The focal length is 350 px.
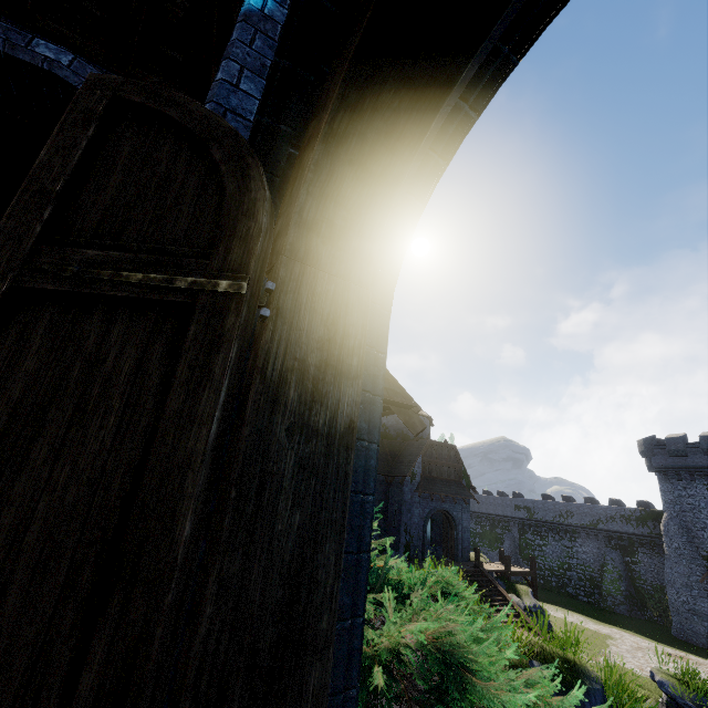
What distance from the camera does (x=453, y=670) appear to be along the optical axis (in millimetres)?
2092

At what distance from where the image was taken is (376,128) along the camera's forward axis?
1.22m

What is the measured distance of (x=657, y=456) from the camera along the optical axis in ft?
115

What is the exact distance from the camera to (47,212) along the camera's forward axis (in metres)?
1.09

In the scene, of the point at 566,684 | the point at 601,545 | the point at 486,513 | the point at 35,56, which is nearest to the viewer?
the point at 35,56

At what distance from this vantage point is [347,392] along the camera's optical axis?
3.82 ft

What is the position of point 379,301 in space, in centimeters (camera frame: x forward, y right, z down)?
(150, 11, -22)

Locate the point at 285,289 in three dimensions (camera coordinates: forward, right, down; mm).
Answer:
(1151, -221, -210)

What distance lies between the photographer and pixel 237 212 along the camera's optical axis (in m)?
1.08

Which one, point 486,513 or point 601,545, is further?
point 486,513

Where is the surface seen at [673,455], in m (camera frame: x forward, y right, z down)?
(33.88, 30.54, 9.69)

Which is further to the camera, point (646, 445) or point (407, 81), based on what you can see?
point (646, 445)

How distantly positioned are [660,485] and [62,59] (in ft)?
159

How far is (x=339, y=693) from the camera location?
1032mm

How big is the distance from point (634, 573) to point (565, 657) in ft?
143

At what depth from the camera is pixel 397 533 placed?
2786 cm

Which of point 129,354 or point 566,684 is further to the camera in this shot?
point 566,684

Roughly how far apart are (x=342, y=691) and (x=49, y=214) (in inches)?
66.6

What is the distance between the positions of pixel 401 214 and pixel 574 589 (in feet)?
181

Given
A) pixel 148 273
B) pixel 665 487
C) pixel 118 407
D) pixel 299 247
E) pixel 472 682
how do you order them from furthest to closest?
1. pixel 665 487
2. pixel 472 682
3. pixel 299 247
4. pixel 148 273
5. pixel 118 407

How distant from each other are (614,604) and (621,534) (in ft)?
22.5

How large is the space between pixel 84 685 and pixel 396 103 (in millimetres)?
1684

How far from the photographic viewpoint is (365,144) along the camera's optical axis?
123 cm
